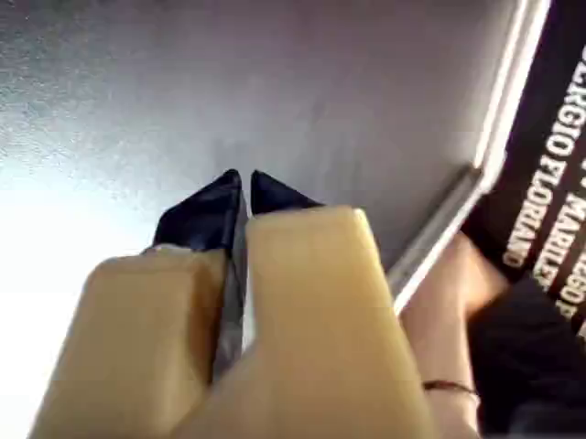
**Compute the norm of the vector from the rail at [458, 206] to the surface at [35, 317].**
420 millimetres

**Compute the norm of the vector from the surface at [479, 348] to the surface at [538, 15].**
425 millimetres

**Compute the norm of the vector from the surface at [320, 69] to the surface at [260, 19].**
54 millimetres

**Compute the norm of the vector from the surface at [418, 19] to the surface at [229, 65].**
153 millimetres

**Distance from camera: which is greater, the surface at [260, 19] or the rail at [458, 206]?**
the rail at [458, 206]

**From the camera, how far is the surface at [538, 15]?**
426 millimetres

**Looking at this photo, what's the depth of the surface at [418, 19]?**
309 millimetres

